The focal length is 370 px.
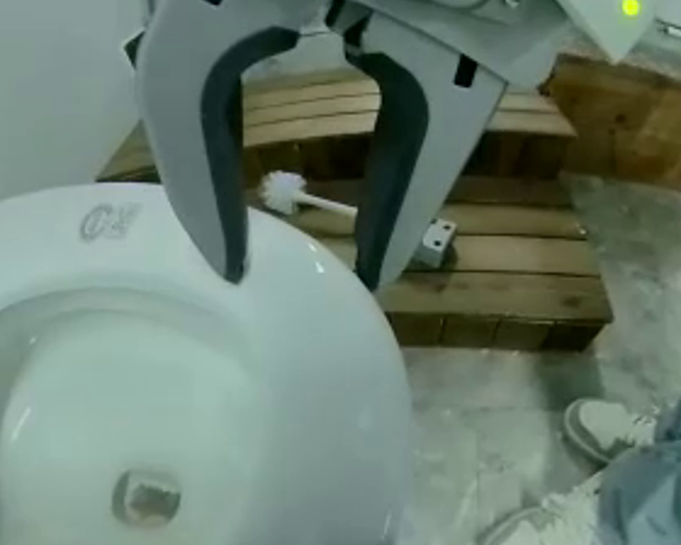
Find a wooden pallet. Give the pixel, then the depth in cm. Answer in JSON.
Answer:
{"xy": [502, 266], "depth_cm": 60.4}

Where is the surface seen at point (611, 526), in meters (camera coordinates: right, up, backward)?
(0.322, -0.261, -0.302)

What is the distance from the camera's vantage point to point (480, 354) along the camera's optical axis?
0.61 meters

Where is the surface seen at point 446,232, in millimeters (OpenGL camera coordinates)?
(166, 67, -592)

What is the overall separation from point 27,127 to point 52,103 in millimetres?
93

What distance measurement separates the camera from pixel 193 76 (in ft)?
0.32

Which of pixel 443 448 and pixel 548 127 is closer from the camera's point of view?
pixel 443 448

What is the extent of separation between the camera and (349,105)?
79.6 centimetres

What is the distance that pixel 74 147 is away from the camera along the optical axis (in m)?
0.72

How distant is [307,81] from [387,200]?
91.2cm

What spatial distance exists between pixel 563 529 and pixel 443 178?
1.630 feet

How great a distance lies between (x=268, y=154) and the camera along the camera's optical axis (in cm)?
75.2

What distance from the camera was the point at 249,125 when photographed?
0.80 m

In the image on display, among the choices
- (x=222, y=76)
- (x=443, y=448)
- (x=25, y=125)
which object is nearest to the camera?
(x=222, y=76)

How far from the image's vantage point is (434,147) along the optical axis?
4.38 inches

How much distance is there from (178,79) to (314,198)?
61.4cm

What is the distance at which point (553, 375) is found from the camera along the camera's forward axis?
22.71 inches
